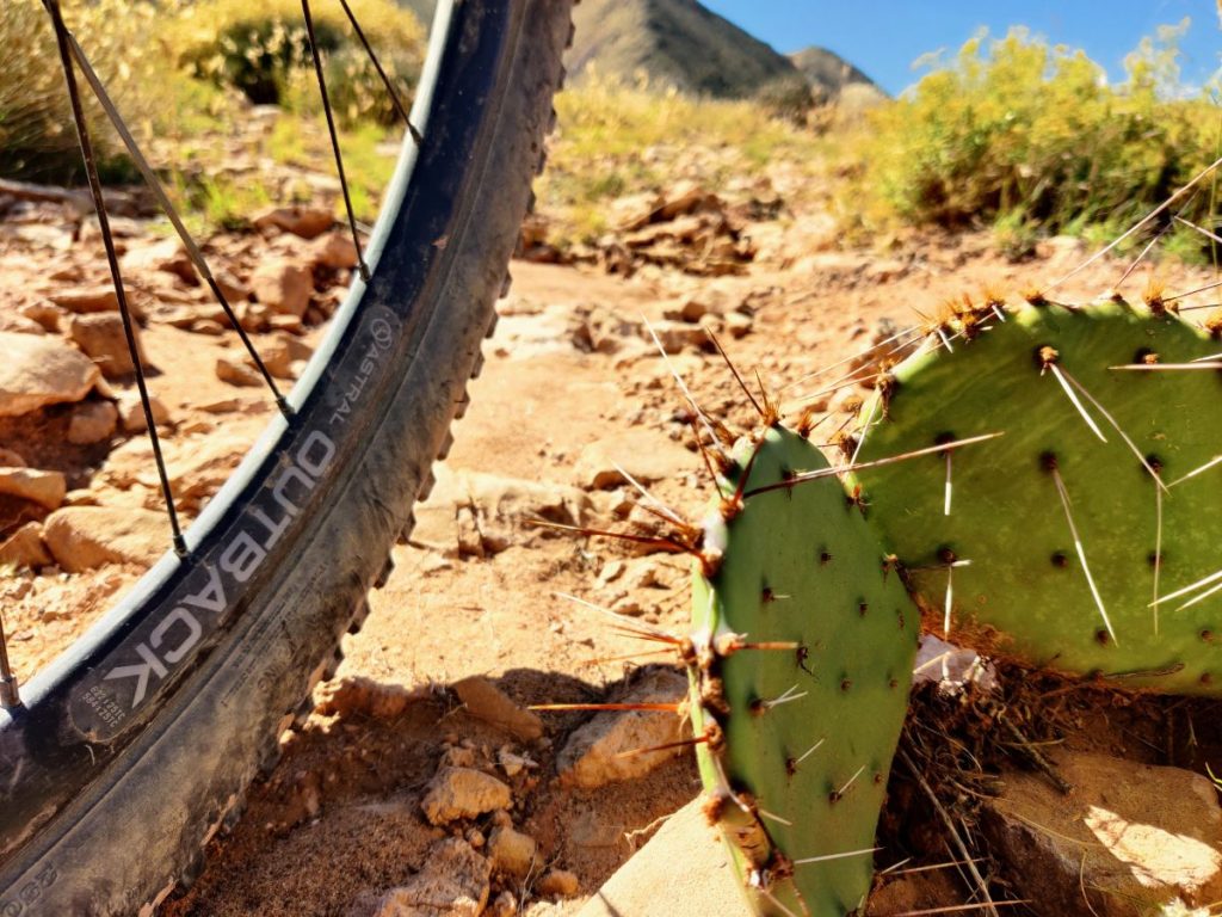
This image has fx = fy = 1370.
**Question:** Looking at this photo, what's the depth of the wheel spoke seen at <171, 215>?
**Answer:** approx. 27.3 inches

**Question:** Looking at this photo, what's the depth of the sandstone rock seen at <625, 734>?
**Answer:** approx. 29.0 inches

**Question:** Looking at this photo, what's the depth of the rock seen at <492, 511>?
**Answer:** approx. 37.0 inches

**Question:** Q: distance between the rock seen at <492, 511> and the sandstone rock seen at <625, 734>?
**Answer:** approx. 9.8 inches

